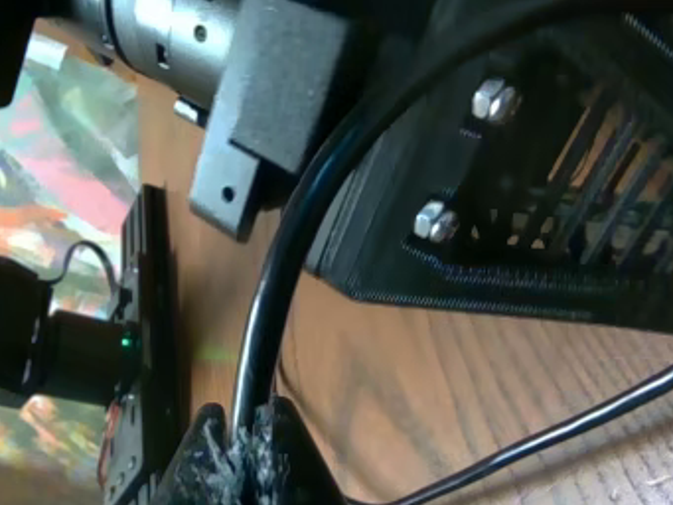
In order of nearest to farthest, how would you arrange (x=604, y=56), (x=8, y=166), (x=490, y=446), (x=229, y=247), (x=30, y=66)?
(x=604, y=56) → (x=490, y=446) → (x=229, y=247) → (x=30, y=66) → (x=8, y=166)

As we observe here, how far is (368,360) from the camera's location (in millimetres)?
276

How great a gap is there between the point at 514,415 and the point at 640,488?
42mm

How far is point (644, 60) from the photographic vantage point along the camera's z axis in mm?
88

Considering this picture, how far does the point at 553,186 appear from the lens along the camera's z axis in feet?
0.329

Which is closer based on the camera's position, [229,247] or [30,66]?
[229,247]

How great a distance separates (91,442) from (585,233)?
5.381ft

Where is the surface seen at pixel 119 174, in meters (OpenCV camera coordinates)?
(-0.359, -0.129, 1.018)

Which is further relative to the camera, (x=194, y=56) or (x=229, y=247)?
(x=229, y=247)

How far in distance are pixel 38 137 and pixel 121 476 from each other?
2.298ft

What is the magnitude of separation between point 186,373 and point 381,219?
361 mm

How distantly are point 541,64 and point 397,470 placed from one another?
186mm

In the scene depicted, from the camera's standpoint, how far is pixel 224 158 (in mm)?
106

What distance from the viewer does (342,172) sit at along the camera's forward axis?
92 mm

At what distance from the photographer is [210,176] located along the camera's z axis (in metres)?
0.109

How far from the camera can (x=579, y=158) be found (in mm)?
98

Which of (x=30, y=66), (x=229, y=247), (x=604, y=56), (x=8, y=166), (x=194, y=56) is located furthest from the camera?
(x=8, y=166)

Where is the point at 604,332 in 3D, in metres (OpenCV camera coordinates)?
(0.073, 0.022, 0.192)

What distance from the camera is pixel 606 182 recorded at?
9.7 centimetres

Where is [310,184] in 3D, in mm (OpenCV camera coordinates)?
(-4, -10, 91)

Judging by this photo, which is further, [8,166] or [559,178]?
[8,166]

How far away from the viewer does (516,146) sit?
0.321 ft

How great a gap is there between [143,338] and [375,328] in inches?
9.34
